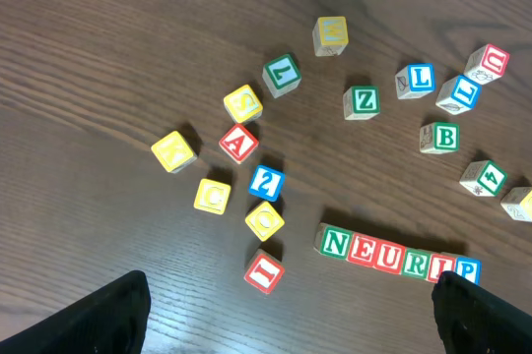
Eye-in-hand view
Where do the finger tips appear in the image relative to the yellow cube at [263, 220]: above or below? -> below
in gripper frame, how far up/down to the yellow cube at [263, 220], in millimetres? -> down by 107 mm
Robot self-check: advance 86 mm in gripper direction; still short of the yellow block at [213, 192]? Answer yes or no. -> yes
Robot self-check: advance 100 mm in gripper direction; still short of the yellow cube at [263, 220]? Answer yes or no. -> yes
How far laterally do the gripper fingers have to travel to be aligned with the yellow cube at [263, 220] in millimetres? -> left by 25 mm
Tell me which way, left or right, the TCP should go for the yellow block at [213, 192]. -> left
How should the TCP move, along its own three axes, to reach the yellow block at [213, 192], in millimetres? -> left by 74 mm, down by 79 mm, forward by 204 mm
